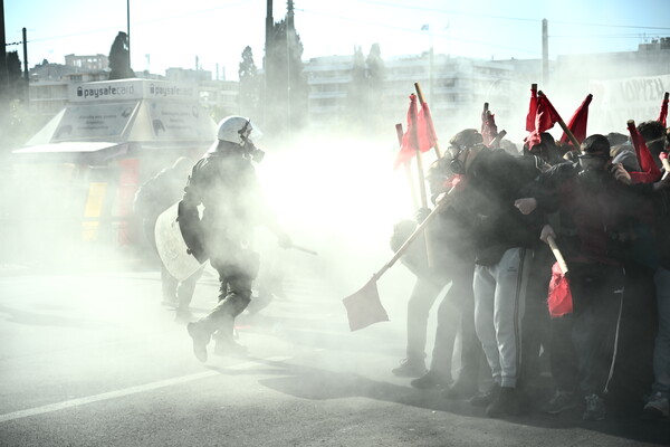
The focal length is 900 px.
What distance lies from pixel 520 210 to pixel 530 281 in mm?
482

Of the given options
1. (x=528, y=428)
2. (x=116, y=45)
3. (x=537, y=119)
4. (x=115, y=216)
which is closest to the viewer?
(x=528, y=428)

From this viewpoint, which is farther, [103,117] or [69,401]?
[103,117]

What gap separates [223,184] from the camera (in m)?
6.98

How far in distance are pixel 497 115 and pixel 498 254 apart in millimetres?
36433

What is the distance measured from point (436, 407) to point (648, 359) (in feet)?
4.39

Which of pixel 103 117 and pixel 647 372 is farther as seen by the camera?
pixel 103 117

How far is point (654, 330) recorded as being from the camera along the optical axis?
5.50 metres

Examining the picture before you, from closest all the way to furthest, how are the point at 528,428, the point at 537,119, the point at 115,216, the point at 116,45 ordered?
the point at 528,428, the point at 537,119, the point at 115,216, the point at 116,45

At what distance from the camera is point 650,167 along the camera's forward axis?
17.8 feet

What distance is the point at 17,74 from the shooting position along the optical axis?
6919cm

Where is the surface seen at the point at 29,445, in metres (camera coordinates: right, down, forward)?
(-1.62, 1.17, 4.74)

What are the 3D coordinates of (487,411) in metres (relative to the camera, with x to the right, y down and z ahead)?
(0.89, 1.10, 5.25)

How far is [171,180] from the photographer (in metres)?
9.84

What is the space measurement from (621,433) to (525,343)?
83 centimetres

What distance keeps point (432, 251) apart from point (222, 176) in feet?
6.10

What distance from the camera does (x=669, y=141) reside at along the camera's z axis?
5.88m

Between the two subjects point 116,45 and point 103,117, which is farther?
point 116,45

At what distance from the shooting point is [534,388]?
5.79m

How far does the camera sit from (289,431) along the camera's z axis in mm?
4969

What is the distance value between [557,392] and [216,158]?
10.5 feet

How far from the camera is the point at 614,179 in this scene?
5340mm

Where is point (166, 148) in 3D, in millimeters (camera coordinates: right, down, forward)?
(-3233, -1450, 17234)
